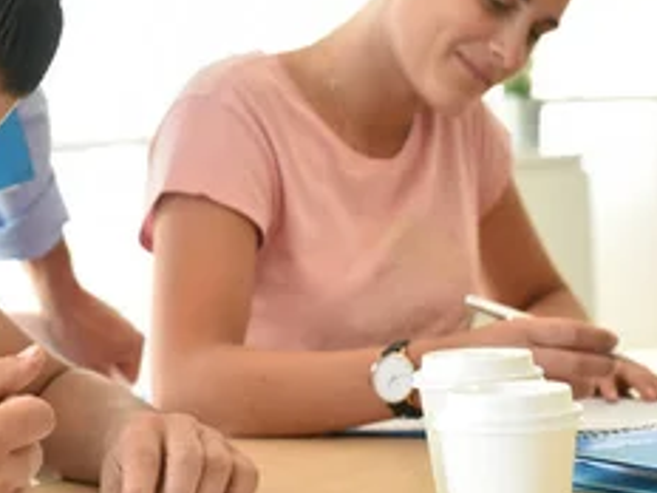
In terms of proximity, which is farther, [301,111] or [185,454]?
[301,111]

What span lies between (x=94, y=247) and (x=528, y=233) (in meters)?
1.83

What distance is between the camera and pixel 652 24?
20.2 feet

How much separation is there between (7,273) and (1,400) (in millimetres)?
2572

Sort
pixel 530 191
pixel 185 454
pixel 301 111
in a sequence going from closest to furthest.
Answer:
pixel 185 454, pixel 301 111, pixel 530 191

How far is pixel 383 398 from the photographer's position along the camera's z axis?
68.0 inches

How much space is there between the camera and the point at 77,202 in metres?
4.07

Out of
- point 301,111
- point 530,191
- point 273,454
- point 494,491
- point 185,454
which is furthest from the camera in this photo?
point 530,191

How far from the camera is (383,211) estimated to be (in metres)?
2.16

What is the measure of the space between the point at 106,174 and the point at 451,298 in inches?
82.8

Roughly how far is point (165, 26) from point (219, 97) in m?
2.21

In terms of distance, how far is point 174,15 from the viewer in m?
4.29

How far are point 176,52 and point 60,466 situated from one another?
2.83 metres

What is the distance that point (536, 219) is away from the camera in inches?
199

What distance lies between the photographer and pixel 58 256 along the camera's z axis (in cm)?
222

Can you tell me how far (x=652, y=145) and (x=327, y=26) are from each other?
1.63 m

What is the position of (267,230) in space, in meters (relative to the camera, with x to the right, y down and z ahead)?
(-0.06, -0.02, 2.08)

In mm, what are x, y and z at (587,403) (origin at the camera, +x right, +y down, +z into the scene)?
(232, 141, 1797)

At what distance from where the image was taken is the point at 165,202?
199 cm

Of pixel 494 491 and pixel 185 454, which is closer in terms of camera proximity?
pixel 494 491

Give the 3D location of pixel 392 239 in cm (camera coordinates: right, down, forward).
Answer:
(7, -1, 214)

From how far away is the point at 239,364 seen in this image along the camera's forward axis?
183 centimetres

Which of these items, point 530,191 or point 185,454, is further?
point 530,191
